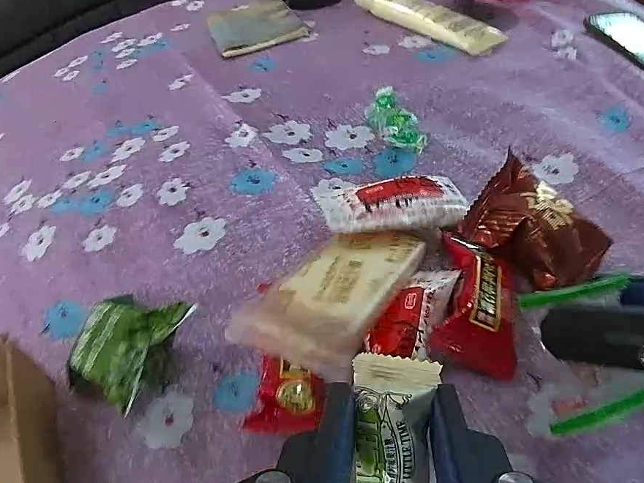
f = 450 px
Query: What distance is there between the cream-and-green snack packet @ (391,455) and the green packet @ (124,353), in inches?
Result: 4.2 inches
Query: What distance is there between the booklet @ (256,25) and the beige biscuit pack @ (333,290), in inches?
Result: 13.0 inches
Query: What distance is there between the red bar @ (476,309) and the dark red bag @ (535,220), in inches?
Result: 1.8 inches
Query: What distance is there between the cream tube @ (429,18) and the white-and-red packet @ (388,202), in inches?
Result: 9.0 inches
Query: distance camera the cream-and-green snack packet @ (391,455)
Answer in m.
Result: 0.110 meters
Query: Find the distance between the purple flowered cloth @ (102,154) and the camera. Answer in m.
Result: 0.258 meters
